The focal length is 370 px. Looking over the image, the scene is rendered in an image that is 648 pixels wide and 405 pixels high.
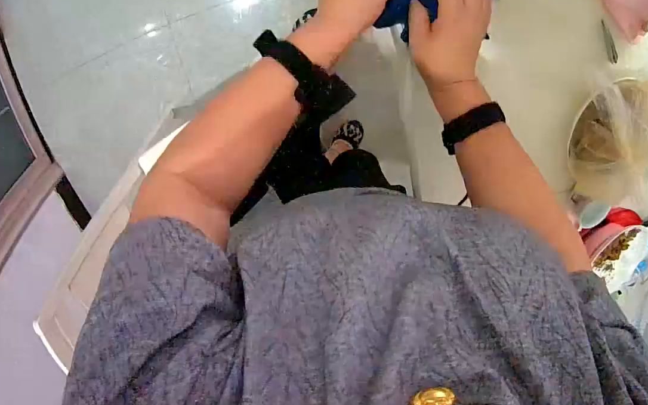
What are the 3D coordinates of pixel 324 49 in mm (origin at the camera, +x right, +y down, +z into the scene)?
(-3, -140, 318)

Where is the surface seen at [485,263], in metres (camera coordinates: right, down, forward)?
(0.107, 0.043, 0.228)

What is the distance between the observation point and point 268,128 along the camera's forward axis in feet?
1.03

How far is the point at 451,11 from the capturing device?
325 millimetres

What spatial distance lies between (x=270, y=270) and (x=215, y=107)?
0.489 feet

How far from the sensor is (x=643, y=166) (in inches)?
15.34

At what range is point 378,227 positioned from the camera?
253 millimetres

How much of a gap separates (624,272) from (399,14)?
747 millimetres

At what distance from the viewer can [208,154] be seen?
0.29m

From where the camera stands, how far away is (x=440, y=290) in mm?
216

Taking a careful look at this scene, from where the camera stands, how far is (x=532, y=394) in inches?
6.29

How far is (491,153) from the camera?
33.3 centimetres

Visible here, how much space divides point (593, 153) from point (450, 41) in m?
0.29

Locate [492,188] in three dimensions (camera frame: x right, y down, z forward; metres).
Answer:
(0.163, -0.011, 0.331)

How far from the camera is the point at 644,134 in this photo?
0.36 metres
